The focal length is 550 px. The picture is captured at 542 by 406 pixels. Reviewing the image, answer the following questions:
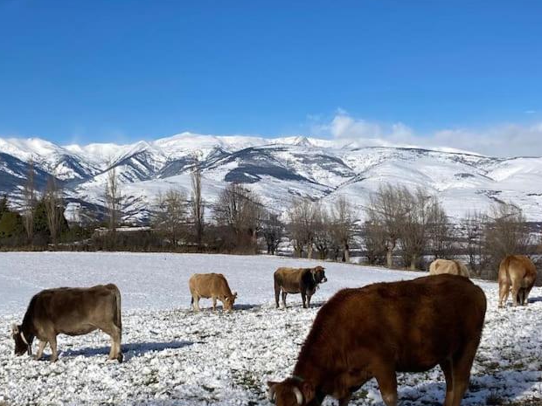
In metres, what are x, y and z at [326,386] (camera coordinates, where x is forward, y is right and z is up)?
(7.40, 0.75, -2.49)

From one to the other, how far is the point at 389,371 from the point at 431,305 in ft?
3.70

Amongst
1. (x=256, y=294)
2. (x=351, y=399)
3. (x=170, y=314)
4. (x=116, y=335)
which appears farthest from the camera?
(x=256, y=294)

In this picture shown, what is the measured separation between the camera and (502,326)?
55.5 ft

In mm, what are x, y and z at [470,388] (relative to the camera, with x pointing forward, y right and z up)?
(9909, 3544, -3311)

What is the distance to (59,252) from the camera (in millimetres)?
71263

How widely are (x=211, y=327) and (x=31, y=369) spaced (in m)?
7.80

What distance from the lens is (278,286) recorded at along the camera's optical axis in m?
27.5

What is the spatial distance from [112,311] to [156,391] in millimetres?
3976

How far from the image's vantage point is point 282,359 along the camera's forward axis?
13.0m

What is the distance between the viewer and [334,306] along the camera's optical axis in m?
7.86

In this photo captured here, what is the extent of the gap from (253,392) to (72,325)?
6.04m

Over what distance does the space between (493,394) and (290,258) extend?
70.3 meters

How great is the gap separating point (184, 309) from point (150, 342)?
11951mm

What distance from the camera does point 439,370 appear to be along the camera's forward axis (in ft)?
37.1

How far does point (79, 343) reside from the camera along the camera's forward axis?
1663cm

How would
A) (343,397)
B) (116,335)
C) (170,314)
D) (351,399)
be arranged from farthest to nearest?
(170,314)
(116,335)
(351,399)
(343,397)

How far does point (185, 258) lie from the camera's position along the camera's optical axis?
69.3 m

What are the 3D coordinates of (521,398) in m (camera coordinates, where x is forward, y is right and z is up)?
(9.08, 4.05, -3.19)

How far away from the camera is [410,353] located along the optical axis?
756 cm

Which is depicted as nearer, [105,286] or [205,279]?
[105,286]

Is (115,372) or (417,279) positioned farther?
(115,372)

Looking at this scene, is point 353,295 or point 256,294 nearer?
point 353,295
